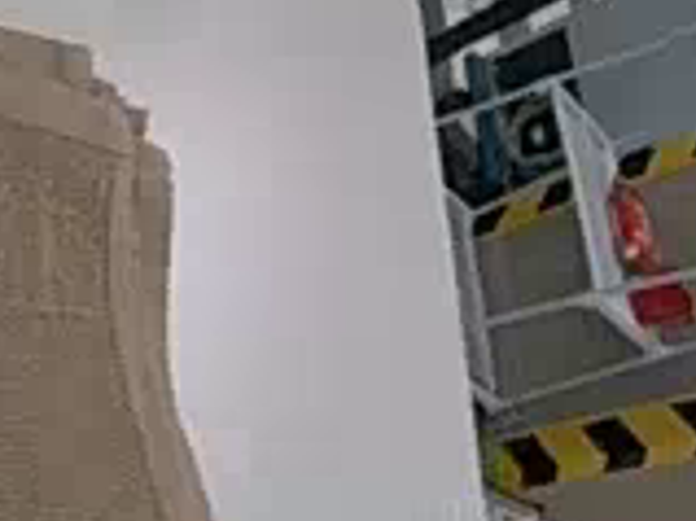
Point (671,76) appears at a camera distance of two hundred forty-five centimetres.
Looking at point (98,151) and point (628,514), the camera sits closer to point (98,151).
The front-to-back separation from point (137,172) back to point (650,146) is two hundred eight centimetres.
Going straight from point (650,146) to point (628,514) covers eighty-six centimetres.
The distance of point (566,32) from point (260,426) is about two hundred fifty centimetres.
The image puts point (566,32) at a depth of two hundred seventy-one centimetres.
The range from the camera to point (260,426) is thirty-eight centimetres.
